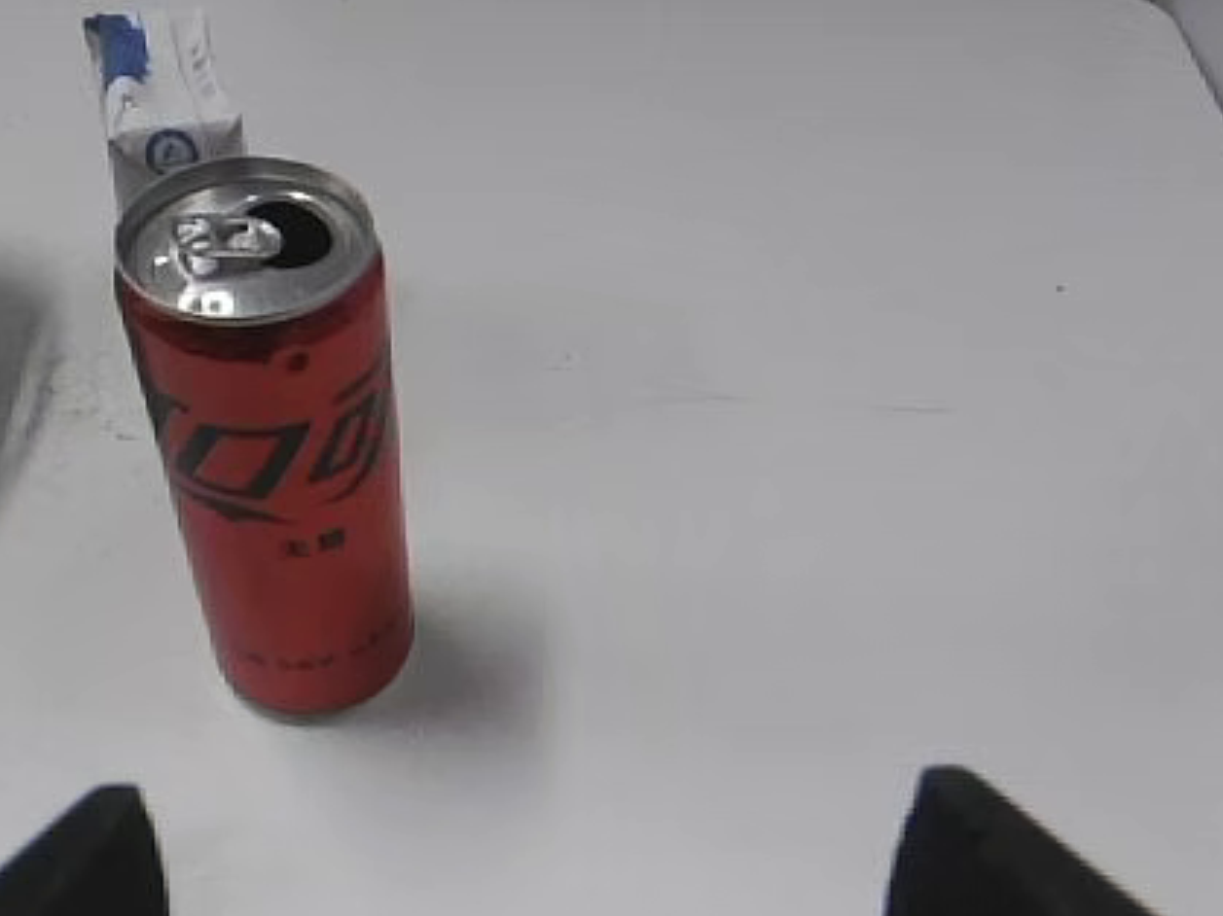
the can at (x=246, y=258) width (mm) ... 51
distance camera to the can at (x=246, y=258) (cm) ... 28.7
